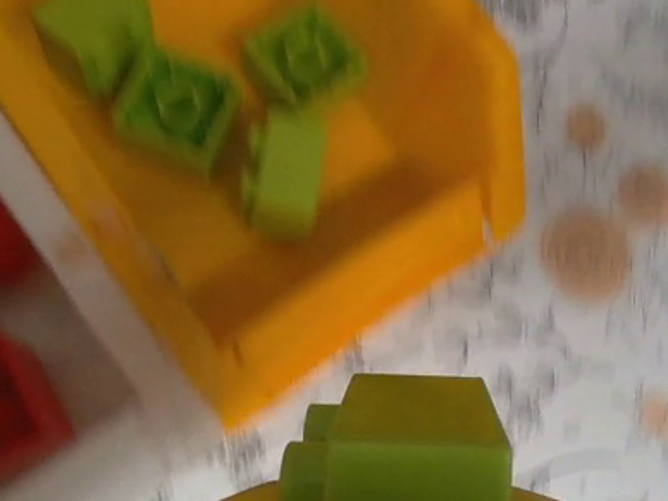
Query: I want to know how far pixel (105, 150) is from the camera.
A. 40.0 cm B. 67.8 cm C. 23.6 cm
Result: C
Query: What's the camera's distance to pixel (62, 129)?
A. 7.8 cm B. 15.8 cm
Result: B
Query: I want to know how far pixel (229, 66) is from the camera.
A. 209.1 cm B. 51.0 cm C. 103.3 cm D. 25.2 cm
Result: D
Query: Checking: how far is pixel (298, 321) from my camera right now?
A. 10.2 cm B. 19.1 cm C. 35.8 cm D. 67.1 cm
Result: B
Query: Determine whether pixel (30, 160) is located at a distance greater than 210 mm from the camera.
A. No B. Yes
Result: A
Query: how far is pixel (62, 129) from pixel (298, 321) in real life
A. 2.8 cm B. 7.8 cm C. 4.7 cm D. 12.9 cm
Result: B
